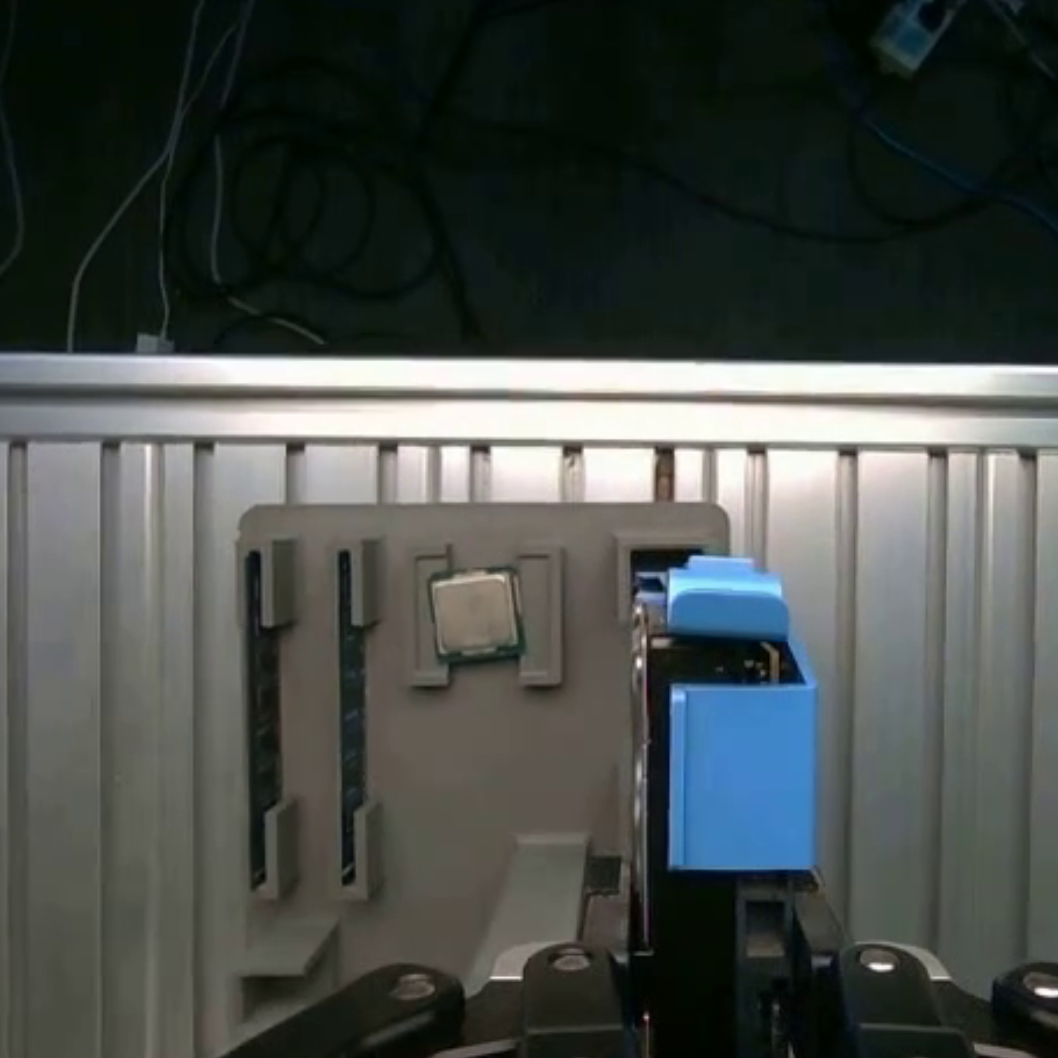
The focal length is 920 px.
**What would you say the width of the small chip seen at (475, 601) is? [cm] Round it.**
4 cm.

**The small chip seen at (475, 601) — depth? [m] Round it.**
0.38 m.

